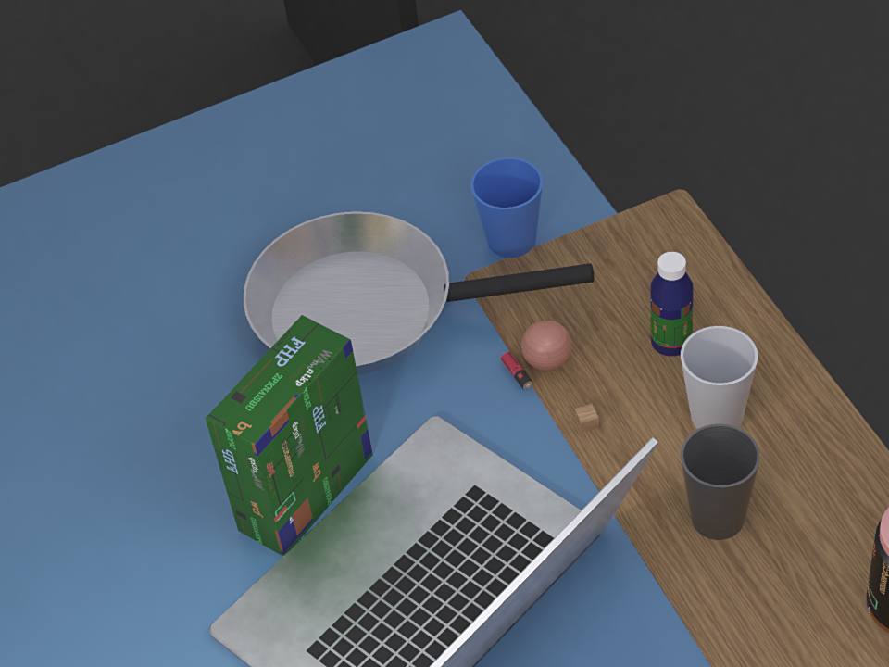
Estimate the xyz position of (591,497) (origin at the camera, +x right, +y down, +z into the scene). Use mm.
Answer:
(158, 176, 2106)

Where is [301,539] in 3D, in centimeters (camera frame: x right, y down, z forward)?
(-15.2, 22.0, 208.8)

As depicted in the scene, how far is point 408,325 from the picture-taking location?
89.66 inches

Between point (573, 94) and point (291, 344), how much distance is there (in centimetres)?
187.6

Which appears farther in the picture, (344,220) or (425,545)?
(344,220)

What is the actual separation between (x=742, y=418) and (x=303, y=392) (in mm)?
496

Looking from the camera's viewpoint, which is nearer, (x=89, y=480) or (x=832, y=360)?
(x=89, y=480)

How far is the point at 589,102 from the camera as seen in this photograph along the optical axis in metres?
3.765

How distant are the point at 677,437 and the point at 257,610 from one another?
19.43 inches

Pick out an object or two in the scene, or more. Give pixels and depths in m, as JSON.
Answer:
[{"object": "cup", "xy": [720, 366], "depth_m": 2.141}, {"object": "box", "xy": [291, 434], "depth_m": 1.989}]

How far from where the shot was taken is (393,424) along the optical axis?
2.191 meters

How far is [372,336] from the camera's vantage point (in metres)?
2.271

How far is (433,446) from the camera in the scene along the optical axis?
2.152 m

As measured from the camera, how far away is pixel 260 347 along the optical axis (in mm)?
2280

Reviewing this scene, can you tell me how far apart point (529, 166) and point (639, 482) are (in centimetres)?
41.7

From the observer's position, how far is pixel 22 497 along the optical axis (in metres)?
2.170

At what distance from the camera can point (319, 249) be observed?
7.723ft

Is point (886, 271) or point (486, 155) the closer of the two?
point (486, 155)
